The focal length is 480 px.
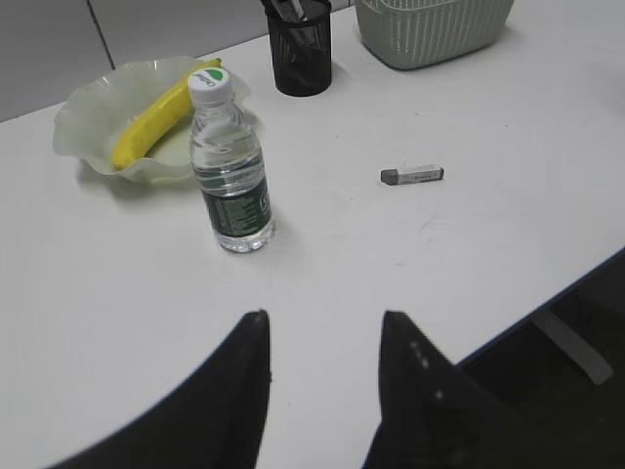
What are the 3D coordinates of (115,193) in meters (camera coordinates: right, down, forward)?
(-0.211, -0.024, 0.518)

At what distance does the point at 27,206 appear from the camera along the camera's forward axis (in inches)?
20.14

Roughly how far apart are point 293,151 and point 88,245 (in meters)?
0.236

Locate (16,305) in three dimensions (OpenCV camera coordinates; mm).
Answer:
(-261, 78, 426)

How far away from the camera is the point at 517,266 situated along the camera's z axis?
0.428 metres

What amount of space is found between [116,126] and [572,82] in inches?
22.42

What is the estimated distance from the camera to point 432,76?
0.642m

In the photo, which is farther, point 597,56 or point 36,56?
point 597,56

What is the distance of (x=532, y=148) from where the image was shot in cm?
53.5

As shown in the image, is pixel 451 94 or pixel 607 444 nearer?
pixel 451 94

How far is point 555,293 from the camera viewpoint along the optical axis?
408mm

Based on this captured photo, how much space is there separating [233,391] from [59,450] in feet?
1.100

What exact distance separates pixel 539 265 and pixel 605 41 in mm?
437

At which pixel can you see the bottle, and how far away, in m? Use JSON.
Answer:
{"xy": [231, 171], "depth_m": 0.380}

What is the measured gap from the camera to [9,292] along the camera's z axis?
0.436 metres

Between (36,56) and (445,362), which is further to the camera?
(36,56)

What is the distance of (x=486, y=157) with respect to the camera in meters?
0.527

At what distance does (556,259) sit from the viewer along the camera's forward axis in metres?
0.432
